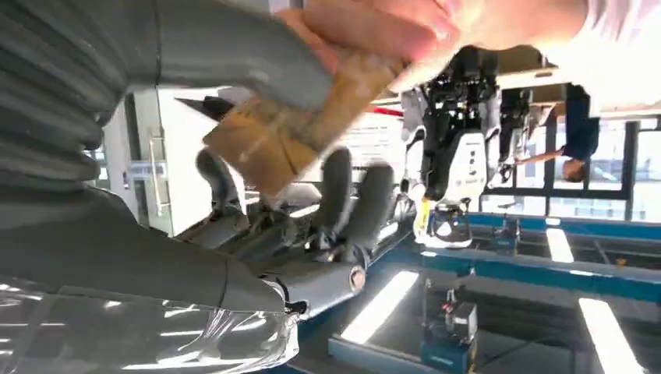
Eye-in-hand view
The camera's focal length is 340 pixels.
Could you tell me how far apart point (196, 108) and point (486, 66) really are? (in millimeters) 1574 mm
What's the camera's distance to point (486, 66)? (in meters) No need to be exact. 1.89 m
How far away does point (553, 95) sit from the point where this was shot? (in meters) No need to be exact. 3.98 m
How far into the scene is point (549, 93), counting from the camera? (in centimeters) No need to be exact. 398 cm
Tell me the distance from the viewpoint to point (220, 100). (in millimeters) 1288 mm
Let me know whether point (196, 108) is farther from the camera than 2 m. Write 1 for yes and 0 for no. 0
